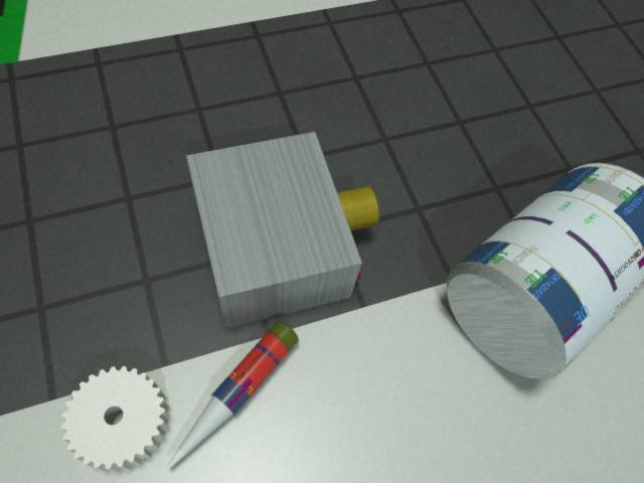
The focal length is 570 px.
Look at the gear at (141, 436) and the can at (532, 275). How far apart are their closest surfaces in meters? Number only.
0.16
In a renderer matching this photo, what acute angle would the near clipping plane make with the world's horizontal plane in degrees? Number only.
28
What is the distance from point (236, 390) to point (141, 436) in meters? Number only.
0.05
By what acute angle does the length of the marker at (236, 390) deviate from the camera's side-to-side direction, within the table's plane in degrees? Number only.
51
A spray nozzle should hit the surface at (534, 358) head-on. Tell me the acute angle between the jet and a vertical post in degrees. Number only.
90
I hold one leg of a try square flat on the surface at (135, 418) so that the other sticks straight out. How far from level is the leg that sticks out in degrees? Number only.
90
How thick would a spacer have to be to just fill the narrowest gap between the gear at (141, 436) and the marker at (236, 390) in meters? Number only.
0.01
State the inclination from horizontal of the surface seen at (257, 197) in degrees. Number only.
0
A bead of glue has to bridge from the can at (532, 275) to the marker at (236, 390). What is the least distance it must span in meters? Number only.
0.09
